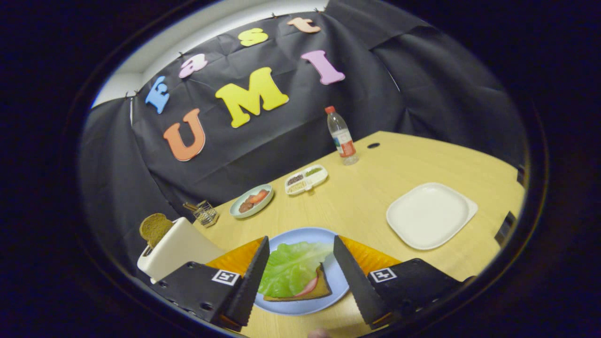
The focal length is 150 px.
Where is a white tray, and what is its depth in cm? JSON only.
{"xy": [429, 215], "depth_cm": 18.1}
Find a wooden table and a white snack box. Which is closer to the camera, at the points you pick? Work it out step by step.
Wooden table: pixel (365, 197), depth: about 33.3 cm
White snack box: pixel (306, 180), depth: about 54.9 cm
Comparison: 33.3 < 54.9
Closer to the camera: wooden table
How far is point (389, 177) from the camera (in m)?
0.361
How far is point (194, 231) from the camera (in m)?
0.232
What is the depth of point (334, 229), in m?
0.283
